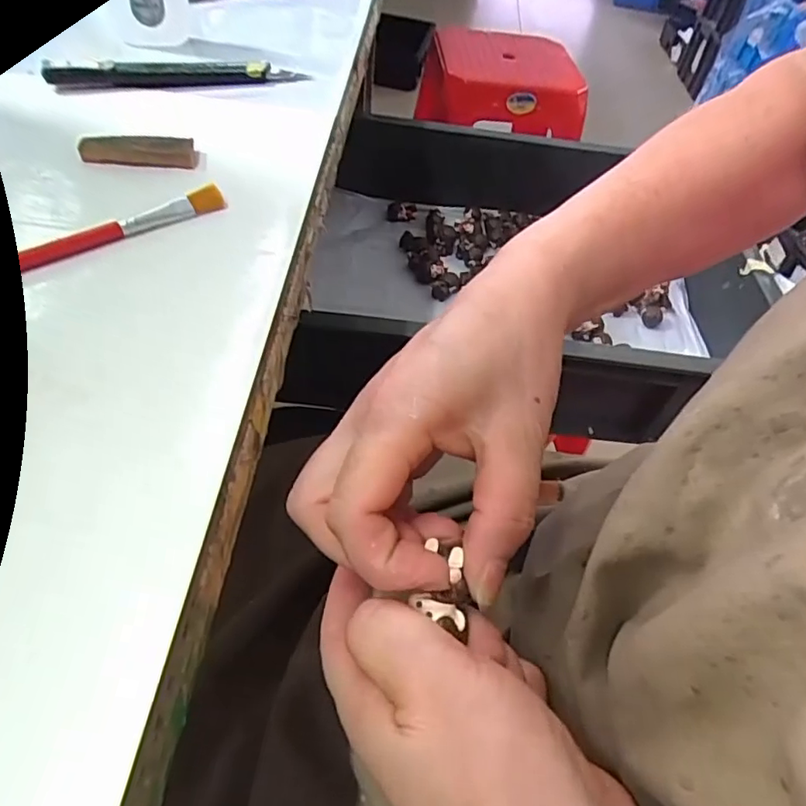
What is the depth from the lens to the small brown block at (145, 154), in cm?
26.7
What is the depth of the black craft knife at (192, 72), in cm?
32.2
